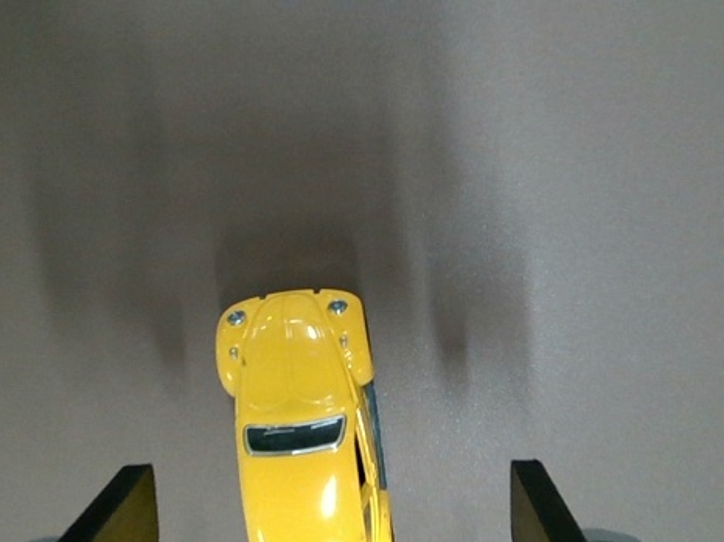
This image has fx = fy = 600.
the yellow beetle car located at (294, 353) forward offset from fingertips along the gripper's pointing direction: 1.3 cm
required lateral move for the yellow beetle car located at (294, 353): left
